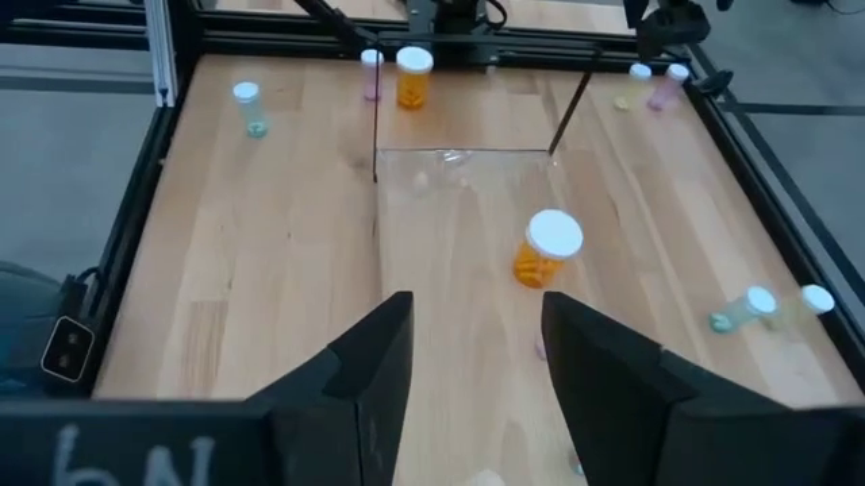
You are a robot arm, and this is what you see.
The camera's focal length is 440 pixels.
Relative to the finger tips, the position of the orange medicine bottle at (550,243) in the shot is higher.
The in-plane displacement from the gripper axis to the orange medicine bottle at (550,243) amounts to 9 centimeters to the right and 7 centimeters down.
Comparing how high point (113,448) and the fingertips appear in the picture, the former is lower.
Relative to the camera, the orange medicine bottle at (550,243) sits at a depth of 35 centimeters.
